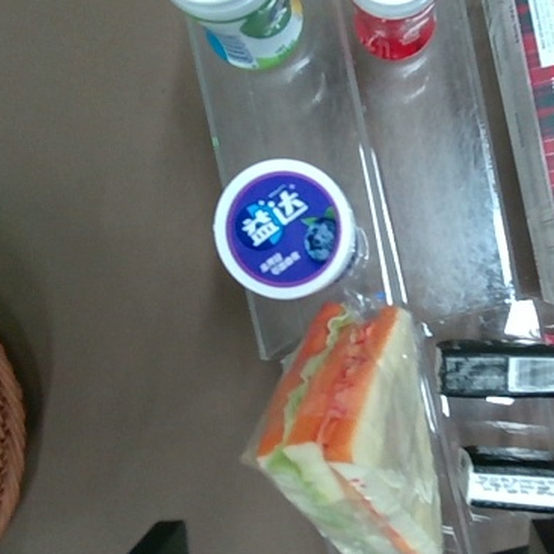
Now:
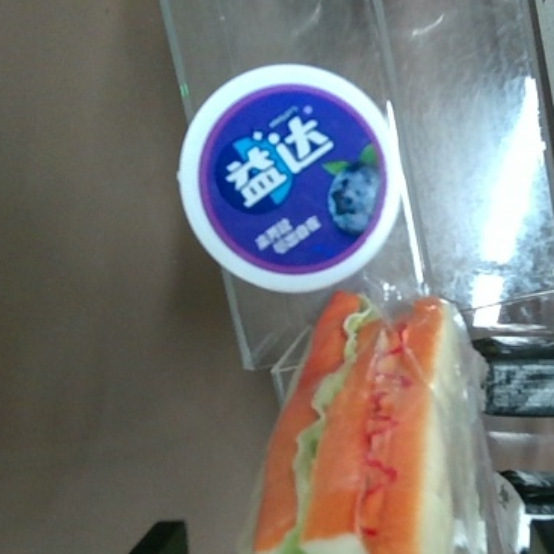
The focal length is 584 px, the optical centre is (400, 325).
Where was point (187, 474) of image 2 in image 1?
[221, 455]
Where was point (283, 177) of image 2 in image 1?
[277, 227]
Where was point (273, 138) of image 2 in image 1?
[271, 203]
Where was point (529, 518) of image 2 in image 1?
[475, 476]
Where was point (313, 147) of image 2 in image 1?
[295, 209]
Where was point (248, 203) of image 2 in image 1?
[255, 243]
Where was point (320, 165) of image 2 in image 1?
[300, 220]
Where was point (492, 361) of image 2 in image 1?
[445, 355]
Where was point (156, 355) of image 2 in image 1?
[197, 358]
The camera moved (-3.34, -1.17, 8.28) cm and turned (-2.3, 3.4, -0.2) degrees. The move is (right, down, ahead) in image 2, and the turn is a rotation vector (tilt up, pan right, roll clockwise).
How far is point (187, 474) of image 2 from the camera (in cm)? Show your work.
Same point in image 1: (221, 455)
Lens distortion: small
Corrected for the turn = (221, 455) rotated by (2.3, -3.4, 0.2) degrees = (184, 432)
Shift in y = 432 - 474 = -42 px
Pixels from centre = 432 - 325 = 107 px
Depth = (focal length * move down - pixels from centre * move ahead) / shift = (584 * (-1.17) - 107 * 8.28) / (-42) = (-683.28 - 885.96) / (-42) = -1569.24 / (-42) = 37.4 cm
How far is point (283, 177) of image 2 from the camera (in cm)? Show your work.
Same point in image 1: (277, 227)
Lens distortion: small
Corrected for the turn = (277, 227) rotated by (2.3, -3.4, 0.2) degrees = (240, 201)
Shift in x = 240 - 283 = -43 px
Pixels from centre = 240 - 400 = -160 px
Depth = (focal length * move right - pixels from centre * move ahead) / shift = (584 * (-3.34) - (-160) * 8.28) / (-43) = (-1950.56 - (-1324.8)) / (-43) = -625.76 / (-43) = 14.6 cm
